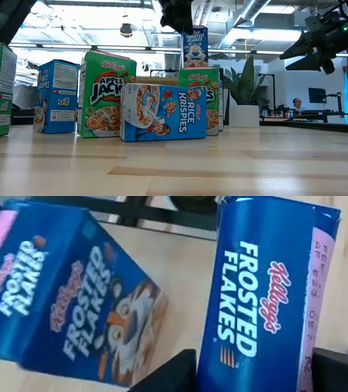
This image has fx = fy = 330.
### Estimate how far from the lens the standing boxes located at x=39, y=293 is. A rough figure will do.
0.14m

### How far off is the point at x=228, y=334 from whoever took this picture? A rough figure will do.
0.09m

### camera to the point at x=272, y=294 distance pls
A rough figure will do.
0.09m

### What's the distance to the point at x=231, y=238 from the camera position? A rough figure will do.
0.10m

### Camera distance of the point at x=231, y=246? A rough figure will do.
0.10m

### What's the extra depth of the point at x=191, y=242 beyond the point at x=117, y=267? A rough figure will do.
0.09m

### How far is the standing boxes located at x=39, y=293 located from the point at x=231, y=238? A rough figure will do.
0.08m

